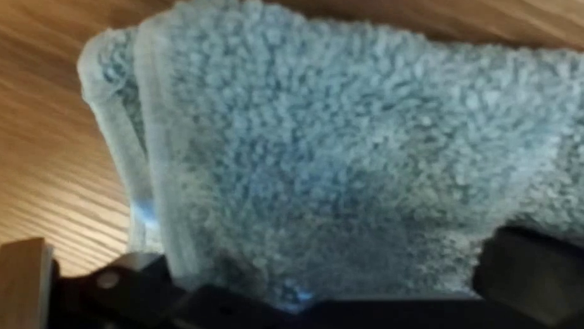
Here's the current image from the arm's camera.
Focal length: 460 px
Operator: Tell me the distance from the camera to the surface at (x=496, y=137).
Options: 22.2 cm | 11.3 cm
Robot: 11.3 cm
Operator: What distance is the towel at (x=341, y=116) from the camera at?
Options: 11.2 cm | 20.5 cm | 37.5 cm | 6.1 cm
Robot: 11.2 cm
Operator: Please report the distance between the lens and the surface at (x=334, y=201).
Options: 12.3 cm | 6.8 cm | 22.3 cm | 40.5 cm
Robot: 12.3 cm
